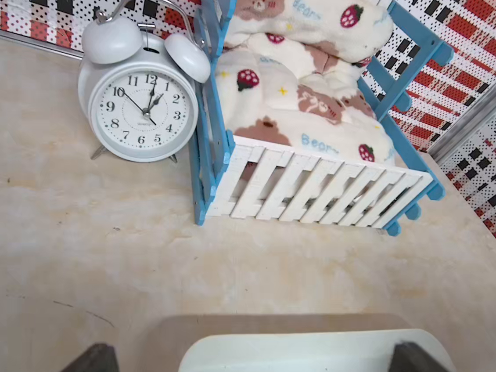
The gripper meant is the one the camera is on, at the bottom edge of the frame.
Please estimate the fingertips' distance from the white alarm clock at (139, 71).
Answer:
About 25.2 centimeters.
